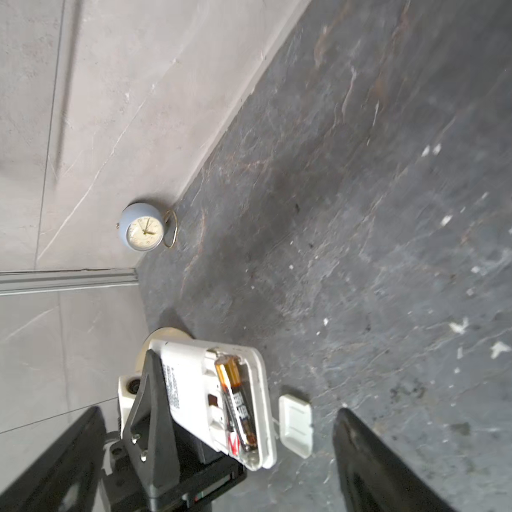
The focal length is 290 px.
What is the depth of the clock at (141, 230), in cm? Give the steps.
Physical size ≈ 8.8 cm
Opposite edges: (135, 250), (151, 205)
Size in the image = √((151 - 135)² + (250 - 205)²) = 48 px
Depth = focal length · physical size / size in the image = 290 · 8.8 / 48 = 53.2 cm
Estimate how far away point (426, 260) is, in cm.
23.0
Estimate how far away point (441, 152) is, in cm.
22.1
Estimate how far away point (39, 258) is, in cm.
64.7
